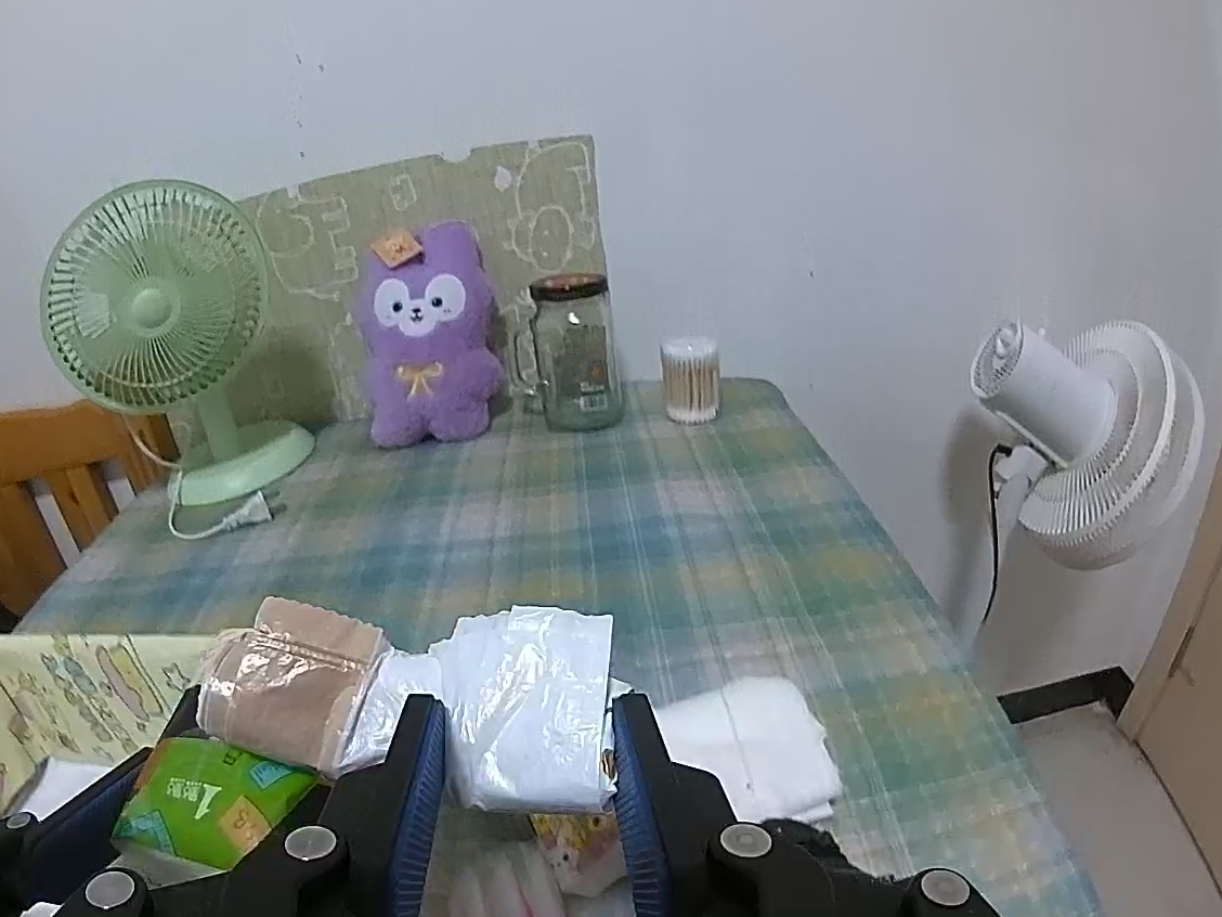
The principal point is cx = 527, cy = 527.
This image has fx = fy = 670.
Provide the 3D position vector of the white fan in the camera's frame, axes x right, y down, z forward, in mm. (571, -70, 546)
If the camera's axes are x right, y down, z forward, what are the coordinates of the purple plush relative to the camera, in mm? (-95, -219, 603)
